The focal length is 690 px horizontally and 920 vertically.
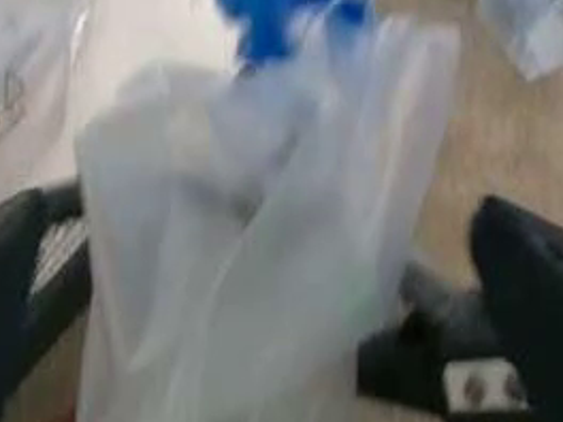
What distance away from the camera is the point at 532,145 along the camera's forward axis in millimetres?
769

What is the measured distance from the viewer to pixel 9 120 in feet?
1.306

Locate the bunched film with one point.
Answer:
[235,331]

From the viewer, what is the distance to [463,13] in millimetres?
895

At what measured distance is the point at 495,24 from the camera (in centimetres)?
86.9

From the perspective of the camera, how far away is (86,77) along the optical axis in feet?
1.634
